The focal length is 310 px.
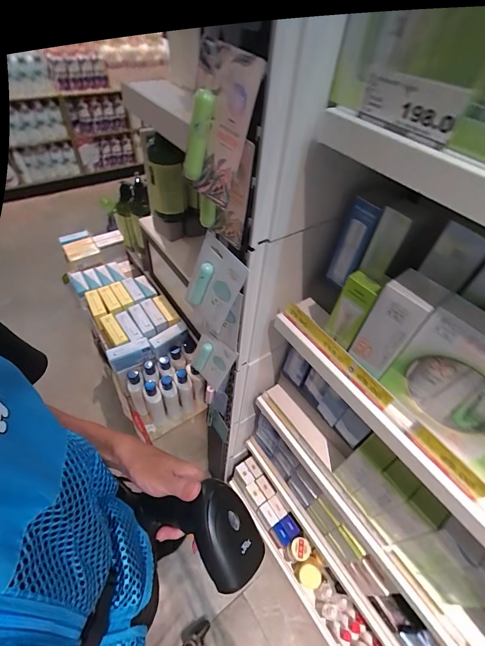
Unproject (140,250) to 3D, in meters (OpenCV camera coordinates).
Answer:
(-0.316, -0.224, 0.954)

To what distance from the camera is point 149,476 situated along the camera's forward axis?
1.070 feet

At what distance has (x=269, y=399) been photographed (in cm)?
74.9

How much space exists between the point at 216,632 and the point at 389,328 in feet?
4.16

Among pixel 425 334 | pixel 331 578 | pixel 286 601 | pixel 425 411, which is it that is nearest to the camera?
pixel 425 334

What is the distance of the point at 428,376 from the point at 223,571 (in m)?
0.30

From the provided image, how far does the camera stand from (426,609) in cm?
51.7

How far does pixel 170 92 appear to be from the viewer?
1.586 feet

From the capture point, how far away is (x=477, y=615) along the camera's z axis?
0.52 meters

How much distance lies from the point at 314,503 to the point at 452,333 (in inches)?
25.74

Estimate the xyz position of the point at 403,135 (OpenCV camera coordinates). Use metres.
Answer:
(0.140, -0.163, 0.268)

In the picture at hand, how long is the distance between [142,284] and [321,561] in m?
1.04

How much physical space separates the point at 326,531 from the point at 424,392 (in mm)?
605

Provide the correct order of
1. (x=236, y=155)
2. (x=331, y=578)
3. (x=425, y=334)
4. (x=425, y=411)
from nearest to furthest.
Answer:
(x=236, y=155) → (x=425, y=334) → (x=425, y=411) → (x=331, y=578)

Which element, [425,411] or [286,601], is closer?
[425,411]

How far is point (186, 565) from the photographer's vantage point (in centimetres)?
114.4

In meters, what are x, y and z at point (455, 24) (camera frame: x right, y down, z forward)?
(0.204, -0.287, 0.297)

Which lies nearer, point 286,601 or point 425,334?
point 425,334

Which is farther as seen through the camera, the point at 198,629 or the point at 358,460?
the point at 198,629

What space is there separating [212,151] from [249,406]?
0.69 meters

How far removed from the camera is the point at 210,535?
298mm

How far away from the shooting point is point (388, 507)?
54.3cm

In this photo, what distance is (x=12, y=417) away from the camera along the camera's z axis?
0.26 metres
